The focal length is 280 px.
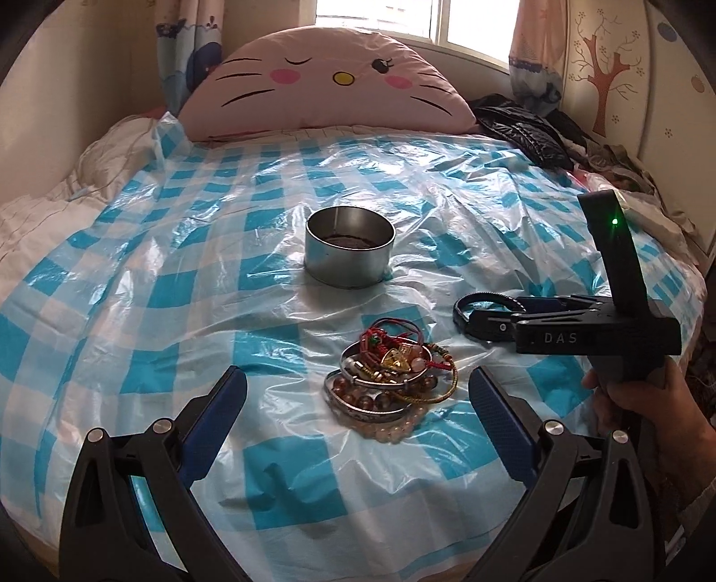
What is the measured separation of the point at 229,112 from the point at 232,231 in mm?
649

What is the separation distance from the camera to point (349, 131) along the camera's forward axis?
0.80m

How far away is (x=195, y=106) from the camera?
62.8cm

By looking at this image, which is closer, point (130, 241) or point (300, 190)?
point (130, 241)

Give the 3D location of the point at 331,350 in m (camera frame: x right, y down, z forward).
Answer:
(-0.020, 0.048, 0.222)

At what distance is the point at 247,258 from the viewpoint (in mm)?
297

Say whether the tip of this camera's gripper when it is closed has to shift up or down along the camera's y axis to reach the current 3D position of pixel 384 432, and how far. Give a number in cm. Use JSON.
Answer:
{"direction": "down", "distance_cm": 5.2}

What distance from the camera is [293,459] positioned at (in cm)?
12.8

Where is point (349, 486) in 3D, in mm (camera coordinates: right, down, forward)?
(-3, 102, 118)

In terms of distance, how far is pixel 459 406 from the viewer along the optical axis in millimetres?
167

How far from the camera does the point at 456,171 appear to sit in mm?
619

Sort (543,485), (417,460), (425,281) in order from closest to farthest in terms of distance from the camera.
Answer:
(543,485)
(417,460)
(425,281)

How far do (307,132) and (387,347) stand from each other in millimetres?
837

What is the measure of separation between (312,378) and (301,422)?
0.141 ft

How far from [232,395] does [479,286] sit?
0.916 feet

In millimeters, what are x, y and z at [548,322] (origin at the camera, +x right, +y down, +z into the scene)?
(120, 19, 140)

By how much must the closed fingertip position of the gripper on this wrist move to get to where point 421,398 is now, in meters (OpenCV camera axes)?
(0.044, 0.037, 0.043)

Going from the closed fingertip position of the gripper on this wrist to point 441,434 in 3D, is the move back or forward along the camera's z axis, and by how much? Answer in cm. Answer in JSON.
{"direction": "forward", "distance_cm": 2.0}

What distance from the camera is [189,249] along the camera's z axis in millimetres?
310

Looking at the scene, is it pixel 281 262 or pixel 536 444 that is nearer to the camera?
pixel 536 444

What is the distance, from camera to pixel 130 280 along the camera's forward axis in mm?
242

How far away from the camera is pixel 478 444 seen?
0.464 feet

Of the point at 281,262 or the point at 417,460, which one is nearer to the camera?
the point at 417,460

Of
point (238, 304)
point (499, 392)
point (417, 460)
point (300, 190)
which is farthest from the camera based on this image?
point (300, 190)

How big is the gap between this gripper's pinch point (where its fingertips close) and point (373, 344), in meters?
0.08

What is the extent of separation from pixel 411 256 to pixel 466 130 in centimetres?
86.6

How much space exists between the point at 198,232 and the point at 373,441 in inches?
13.68
